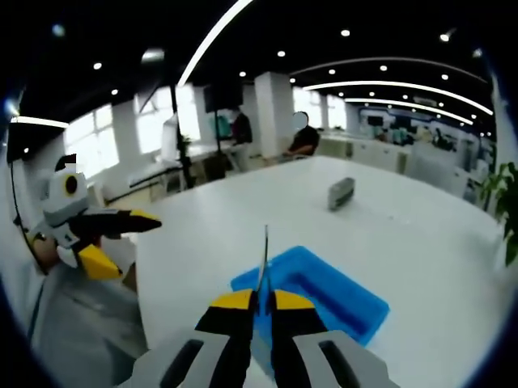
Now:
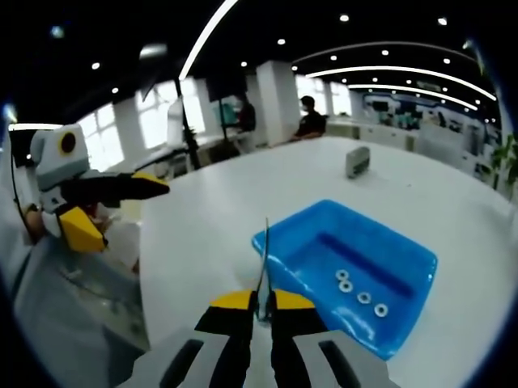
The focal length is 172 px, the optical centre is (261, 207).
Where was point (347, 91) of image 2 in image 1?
[343, 105]
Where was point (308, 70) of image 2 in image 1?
[306, 83]
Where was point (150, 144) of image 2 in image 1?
[146, 149]
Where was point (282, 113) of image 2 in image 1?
[278, 126]
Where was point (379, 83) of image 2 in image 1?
[375, 98]
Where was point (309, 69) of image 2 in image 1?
[307, 81]
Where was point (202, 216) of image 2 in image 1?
[193, 244]
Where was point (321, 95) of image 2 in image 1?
[317, 108]
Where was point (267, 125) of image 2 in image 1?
[262, 137]
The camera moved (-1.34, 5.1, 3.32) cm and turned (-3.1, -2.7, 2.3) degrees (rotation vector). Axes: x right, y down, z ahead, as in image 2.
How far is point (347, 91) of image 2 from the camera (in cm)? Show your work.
Same point in image 1: (343, 105)
Lens distortion: too large to triangulate
Depth by eye ≈ 437.1 cm
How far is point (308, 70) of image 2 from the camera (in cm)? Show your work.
Same point in image 1: (306, 83)
Lens distortion: too large to triangulate
Depth by eye ≈ 366.4 cm
